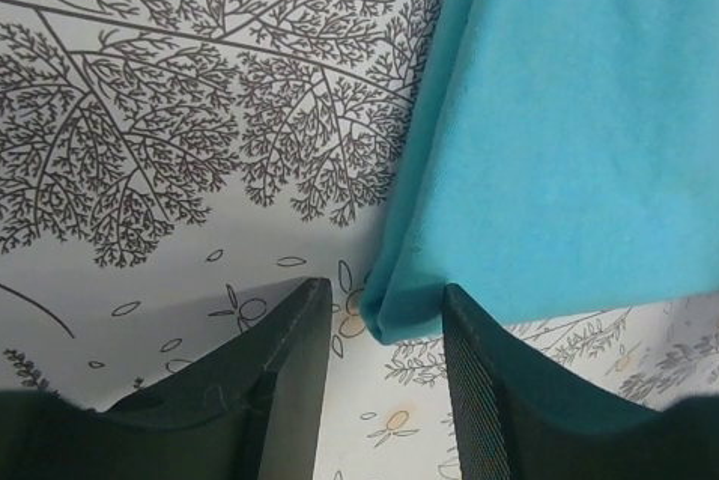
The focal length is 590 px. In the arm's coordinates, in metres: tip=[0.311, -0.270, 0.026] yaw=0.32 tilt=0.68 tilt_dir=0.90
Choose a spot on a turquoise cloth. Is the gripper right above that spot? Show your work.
Turquoise cloth: at (655, 59)
Spot straight below the gripper: (375, 290)
Error right in the picture ~ 0.090 m
Error up in the picture ~ 0.047 m
Picture right, in the arm's axes = (cos(yaw), sin(yaw)) = (cos(0.32), sin(0.32)) = (0.949, 0.315)
Picture up, in the arm's axes = (-sin(yaw), cos(yaw)) = (-0.315, 0.949)
Move = error right * picture right + error up * picture up = 0.090 * (0.949, 0.315) + 0.047 * (-0.315, 0.949) = (0.071, 0.073) m
Goal = tip + move = (0.311, -0.270) + (0.071, 0.073) = (0.382, -0.197) m
Distance to move = sqrt(0.071**2 + 0.073**2) = 0.102 m
Lined up (within 0.02 m)? 0.102 >= 0.02, so no
